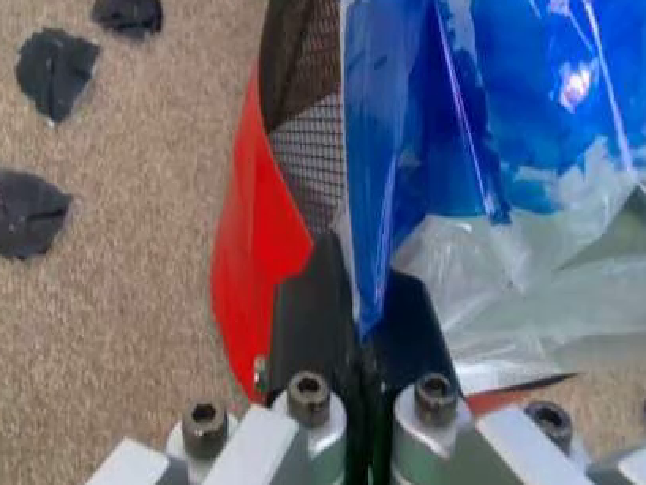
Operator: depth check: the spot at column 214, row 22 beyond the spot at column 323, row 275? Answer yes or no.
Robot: yes
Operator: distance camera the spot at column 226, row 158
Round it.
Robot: 16 inches
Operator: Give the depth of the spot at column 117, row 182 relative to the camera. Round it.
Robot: 14 inches
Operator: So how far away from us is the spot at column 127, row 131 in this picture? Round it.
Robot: 14 inches
